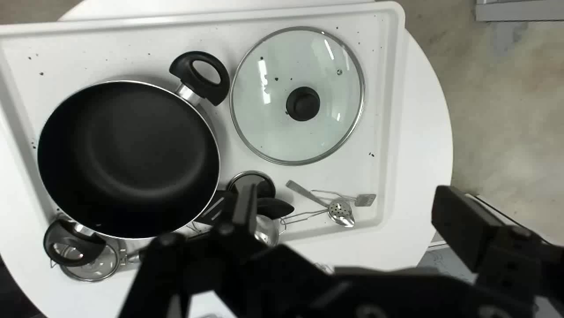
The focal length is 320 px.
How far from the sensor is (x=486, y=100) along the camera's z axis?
5.284 feet

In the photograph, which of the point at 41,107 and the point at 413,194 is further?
the point at 413,194

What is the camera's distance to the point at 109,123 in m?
0.54

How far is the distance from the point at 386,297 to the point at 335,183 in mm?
592

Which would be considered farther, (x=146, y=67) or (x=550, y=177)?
(x=550, y=177)

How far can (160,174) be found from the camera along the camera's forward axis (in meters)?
0.59

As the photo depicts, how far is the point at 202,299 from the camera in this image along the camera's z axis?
708 mm

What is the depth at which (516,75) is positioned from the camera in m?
1.59

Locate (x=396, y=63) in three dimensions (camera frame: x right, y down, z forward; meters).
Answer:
(0.209, -0.177, 0.593)

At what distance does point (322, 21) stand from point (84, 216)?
49.3 centimetres

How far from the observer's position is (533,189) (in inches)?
74.82

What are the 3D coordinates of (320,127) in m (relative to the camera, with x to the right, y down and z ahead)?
(0.074, -0.061, 0.616)

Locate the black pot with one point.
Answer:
[128,159]

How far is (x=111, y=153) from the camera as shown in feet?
1.83

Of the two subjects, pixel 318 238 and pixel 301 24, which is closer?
pixel 301 24

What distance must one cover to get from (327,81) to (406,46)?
15.6 centimetres

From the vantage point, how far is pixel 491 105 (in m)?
1.63

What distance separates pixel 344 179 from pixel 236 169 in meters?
0.23
